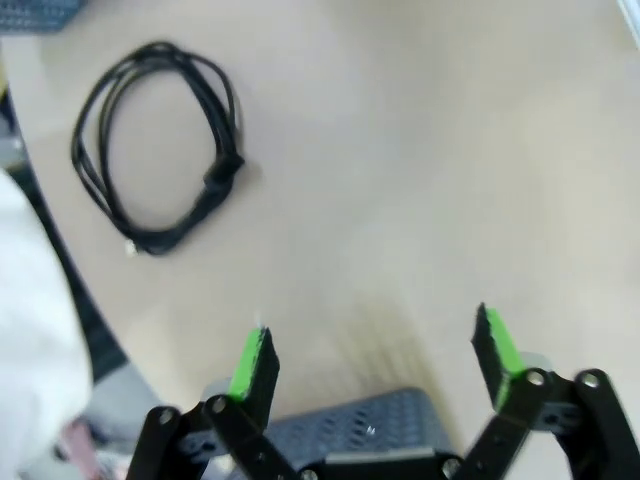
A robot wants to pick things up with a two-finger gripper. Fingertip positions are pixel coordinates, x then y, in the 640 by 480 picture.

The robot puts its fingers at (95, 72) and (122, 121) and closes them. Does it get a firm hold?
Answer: Yes

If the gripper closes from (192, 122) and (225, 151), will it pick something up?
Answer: No

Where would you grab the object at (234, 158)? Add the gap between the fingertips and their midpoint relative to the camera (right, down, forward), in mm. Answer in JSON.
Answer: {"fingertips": [[196, 186], [227, 217]], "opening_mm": 38, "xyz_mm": [-89, -36, 285]}

